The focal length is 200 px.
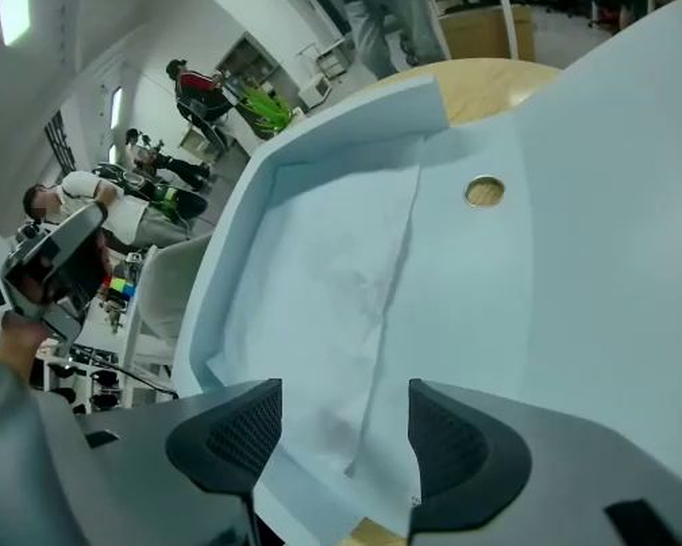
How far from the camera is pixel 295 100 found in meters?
2.163

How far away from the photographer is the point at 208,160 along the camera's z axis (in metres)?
3.028

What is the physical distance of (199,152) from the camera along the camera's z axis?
9.361 feet

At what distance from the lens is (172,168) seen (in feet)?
7.991

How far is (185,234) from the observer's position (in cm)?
113.6

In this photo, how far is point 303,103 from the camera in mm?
2233

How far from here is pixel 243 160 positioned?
2.642 m

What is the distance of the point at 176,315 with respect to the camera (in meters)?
0.575
